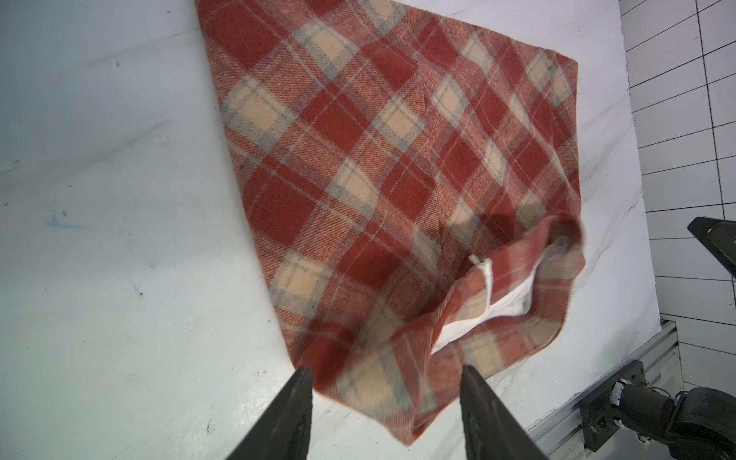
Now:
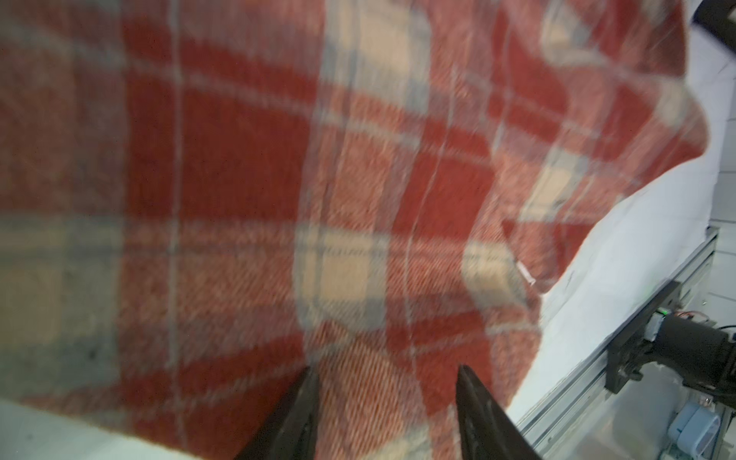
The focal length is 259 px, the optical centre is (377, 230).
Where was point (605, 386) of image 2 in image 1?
[585, 445]
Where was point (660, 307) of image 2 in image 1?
[622, 378]
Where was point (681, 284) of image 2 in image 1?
[643, 364]
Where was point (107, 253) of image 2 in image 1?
[333, 279]
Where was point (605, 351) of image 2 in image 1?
[577, 408]
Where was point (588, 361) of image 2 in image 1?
[563, 413]
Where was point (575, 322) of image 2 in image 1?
[543, 373]
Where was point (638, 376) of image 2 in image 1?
[615, 440]
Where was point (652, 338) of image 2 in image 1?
[617, 403]
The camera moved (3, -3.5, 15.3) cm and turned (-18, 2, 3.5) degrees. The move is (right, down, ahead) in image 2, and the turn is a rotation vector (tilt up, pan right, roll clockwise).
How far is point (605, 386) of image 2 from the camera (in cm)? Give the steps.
Same point in image 1: (585, 445)
Lens distortion: small, but non-square pixels can throw off triangulation
Depth ≈ 33.5 cm
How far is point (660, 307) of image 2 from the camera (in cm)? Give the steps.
Same point in image 1: (622, 378)
Lens distortion: small, but non-square pixels can throw off triangulation
Depth ≈ 35.8 cm
